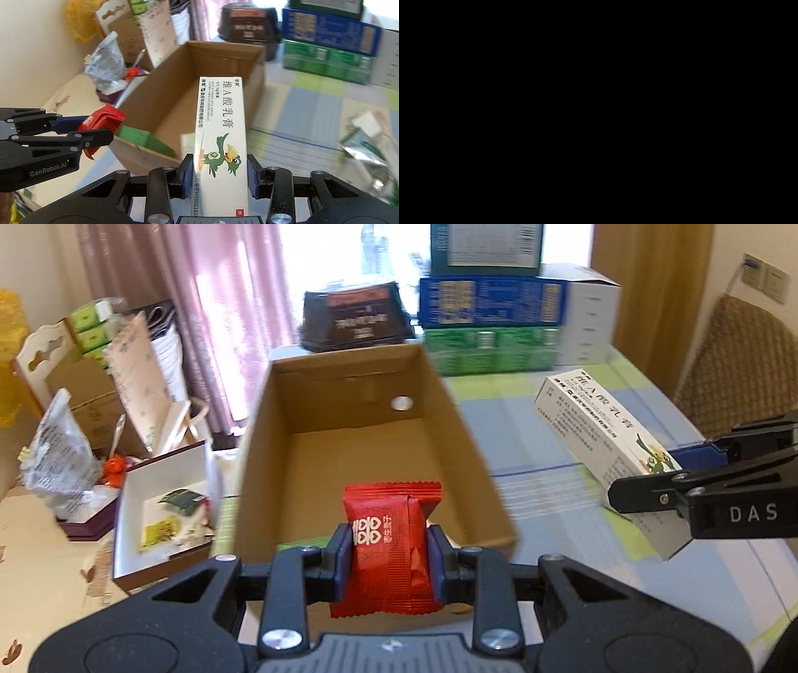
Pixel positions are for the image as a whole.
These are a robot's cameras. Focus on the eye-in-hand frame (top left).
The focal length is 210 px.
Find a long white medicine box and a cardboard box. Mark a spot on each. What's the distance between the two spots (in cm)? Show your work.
Long white medicine box: at (220, 128), depth ≈ 13.9 cm
Cardboard box: at (192, 72), depth ≈ 58.1 cm
Offset across the image ≈ 13.9 cm
Depth offset = 58.1 − 13.9 = 44.2 cm
Straight-line distance = √(offset across the image² + depth offset²) = √(13.9² + 44.2²) = 46.3 cm
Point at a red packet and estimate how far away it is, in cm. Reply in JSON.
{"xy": [104, 121], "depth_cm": 18.4}
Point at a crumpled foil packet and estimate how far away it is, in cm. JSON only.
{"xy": [371, 153], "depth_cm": 29.9}
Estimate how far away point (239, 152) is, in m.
0.129
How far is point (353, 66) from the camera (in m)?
0.478
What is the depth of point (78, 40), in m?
1.258
